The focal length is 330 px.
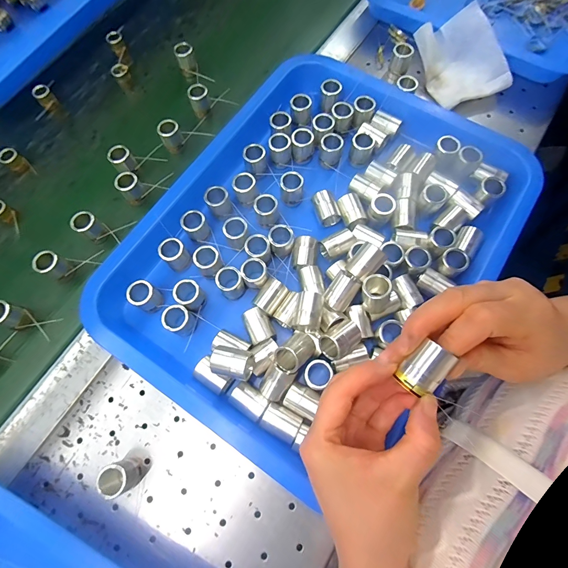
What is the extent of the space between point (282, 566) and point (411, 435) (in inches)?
6.63

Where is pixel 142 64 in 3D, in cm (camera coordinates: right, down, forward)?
(-18.7, -29.0, 43.8)

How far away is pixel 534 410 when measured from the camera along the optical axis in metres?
0.218

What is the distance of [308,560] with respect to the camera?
254 millimetres

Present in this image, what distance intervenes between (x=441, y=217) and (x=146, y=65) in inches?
16.45

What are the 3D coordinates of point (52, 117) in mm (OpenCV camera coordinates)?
(-292, -210, 419)

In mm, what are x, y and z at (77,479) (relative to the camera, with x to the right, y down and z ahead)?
(-169, 161, 273)

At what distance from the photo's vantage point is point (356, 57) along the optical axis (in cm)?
42.4

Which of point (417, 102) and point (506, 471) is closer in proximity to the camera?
point (506, 471)

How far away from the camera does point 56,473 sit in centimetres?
27.5

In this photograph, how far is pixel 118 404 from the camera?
11.51 inches

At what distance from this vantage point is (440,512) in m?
0.204

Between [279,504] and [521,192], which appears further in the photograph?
[521,192]

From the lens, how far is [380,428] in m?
0.221

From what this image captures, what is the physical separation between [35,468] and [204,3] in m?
0.596

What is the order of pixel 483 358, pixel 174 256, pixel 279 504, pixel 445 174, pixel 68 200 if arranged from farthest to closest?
pixel 68 200 > pixel 445 174 > pixel 174 256 > pixel 279 504 > pixel 483 358

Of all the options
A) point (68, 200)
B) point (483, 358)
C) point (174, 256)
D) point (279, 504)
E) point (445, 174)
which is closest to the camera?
point (483, 358)

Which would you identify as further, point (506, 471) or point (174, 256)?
point (174, 256)

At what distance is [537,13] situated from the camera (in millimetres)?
426

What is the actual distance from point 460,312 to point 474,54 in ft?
1.205

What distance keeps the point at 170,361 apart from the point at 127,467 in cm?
8.5

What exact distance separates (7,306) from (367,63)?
18.99 inches

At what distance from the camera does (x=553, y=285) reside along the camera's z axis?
1.071m
